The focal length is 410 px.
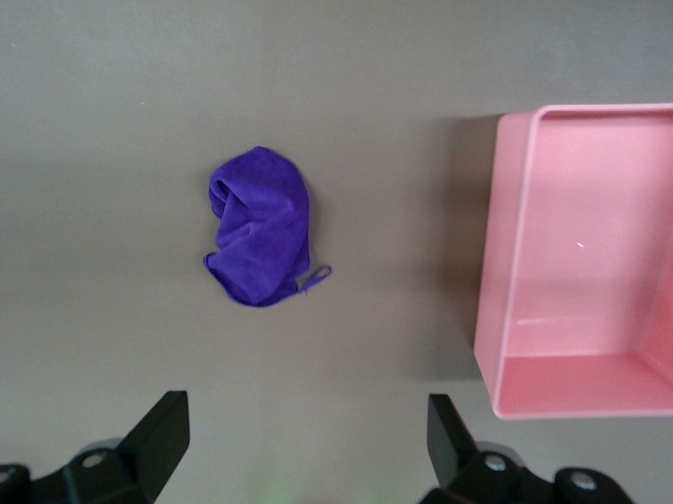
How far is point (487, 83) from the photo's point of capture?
41.3 cm

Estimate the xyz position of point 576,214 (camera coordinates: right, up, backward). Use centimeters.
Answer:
(27.1, 4.4, -46.0)

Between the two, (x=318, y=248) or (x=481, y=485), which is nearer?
(x=481, y=485)

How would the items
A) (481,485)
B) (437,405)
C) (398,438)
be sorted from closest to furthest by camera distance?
1. (481,485)
2. (437,405)
3. (398,438)

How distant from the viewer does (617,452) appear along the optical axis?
589 millimetres

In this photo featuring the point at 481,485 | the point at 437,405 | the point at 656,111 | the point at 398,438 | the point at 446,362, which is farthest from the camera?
the point at 398,438

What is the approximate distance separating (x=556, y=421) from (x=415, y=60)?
51.5cm

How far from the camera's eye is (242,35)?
0.396m

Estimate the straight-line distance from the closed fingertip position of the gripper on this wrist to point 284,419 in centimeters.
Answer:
43.8

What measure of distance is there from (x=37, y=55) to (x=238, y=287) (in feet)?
1.000

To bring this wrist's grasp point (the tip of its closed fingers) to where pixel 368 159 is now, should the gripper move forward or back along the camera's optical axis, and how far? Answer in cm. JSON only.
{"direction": "forward", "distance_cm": 27.6}

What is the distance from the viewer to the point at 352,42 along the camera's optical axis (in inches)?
15.71

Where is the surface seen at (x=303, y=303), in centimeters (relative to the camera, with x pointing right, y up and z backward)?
(-4.4, -6.2, -50.1)

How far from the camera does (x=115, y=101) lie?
41.6cm

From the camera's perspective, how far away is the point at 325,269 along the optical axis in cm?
48.4

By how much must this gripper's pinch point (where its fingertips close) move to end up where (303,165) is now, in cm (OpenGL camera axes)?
(-2.8, 15.6, -27.8)

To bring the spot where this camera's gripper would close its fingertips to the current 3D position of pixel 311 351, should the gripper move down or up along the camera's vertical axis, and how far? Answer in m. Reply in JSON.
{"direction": "down", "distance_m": 0.066}

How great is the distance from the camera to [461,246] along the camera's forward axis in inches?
18.70

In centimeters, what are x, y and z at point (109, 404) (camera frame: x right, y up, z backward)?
(-31.4, -20.7, -55.2)

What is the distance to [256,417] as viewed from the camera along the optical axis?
56.0 cm

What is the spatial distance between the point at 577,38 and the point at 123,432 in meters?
0.733

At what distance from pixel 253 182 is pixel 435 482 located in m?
0.518

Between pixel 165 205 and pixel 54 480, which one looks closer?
pixel 54 480

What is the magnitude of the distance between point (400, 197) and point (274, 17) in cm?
22.1

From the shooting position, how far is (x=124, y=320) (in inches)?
19.93

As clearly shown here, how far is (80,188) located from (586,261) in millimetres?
588

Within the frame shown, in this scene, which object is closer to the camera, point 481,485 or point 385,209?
point 481,485
